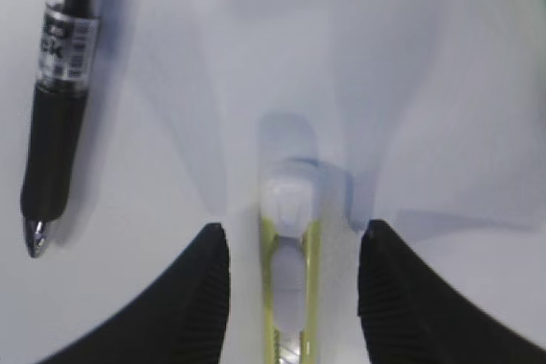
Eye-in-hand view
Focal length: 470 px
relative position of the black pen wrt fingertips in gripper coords 5.4 cm left, 3.8 cm up and 0.8 cm forward.
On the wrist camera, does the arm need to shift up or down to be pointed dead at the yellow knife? Down.
